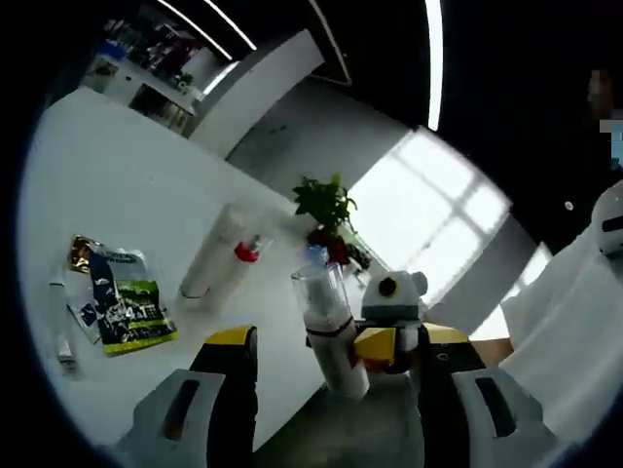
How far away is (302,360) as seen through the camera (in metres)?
0.356

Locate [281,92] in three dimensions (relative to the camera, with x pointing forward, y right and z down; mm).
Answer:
(2276, -697, -2062)

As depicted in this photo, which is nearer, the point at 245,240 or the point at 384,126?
the point at 245,240

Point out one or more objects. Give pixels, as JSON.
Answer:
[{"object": "white round counter", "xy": [117, 195]}]

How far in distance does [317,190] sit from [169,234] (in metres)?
0.836

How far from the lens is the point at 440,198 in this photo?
85.50 inches

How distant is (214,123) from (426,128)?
281.1 cm

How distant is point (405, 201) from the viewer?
2.306m

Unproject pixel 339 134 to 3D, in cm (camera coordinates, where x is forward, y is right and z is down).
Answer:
(266.3, 10.5, -150.7)

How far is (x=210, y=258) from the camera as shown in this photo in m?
0.218

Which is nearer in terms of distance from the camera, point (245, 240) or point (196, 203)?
point (245, 240)

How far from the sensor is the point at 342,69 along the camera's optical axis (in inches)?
98.39

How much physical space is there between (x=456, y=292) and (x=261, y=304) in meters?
2.178

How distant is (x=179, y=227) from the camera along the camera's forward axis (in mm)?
358

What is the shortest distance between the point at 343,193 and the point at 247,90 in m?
2.136

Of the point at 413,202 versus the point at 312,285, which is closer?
the point at 312,285

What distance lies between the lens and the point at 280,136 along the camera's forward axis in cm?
291.0

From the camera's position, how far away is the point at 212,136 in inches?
84.49
